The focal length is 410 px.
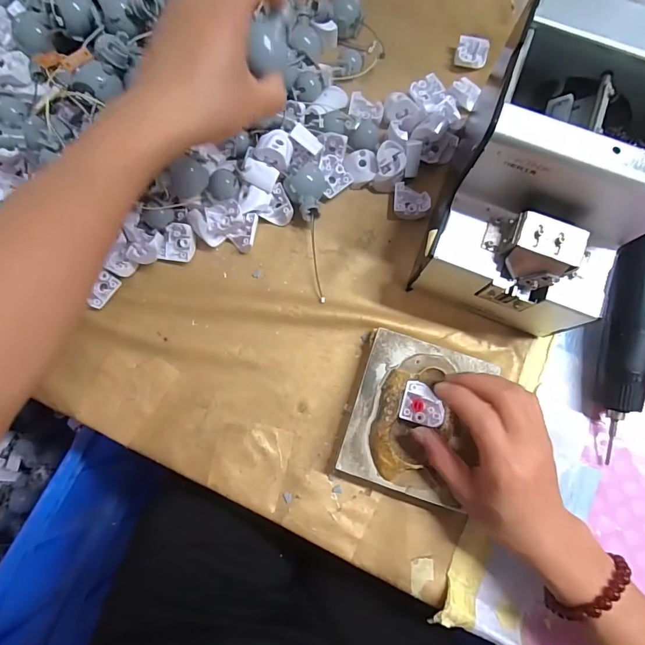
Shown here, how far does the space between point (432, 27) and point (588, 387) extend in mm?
410

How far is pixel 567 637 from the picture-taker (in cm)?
30.6

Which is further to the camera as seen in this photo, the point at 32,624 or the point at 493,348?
the point at 32,624

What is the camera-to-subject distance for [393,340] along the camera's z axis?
12.98 inches

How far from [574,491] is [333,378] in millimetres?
215

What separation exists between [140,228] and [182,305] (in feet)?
0.248

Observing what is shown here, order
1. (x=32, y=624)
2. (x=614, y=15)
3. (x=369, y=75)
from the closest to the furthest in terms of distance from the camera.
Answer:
(x=614, y=15) < (x=369, y=75) < (x=32, y=624)

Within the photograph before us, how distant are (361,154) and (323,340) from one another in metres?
0.179

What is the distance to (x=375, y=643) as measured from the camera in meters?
0.355

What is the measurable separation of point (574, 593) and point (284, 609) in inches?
9.57

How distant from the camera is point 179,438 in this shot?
332 mm

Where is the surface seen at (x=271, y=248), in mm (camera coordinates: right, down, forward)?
(-46, -68, 371)

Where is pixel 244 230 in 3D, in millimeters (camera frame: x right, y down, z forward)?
(-71, -83, 367)

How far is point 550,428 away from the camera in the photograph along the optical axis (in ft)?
1.124

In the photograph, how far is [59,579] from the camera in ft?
1.971

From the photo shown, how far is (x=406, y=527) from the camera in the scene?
31.9cm

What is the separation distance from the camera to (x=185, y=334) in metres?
0.350

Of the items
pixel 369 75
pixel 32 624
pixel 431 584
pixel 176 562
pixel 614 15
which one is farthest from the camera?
pixel 32 624

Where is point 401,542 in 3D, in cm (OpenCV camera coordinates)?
(6.2, 17.1, 31.7)

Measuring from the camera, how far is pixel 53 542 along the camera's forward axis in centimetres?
52.5

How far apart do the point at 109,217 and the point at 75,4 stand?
0.268 metres

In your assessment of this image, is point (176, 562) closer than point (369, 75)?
Yes
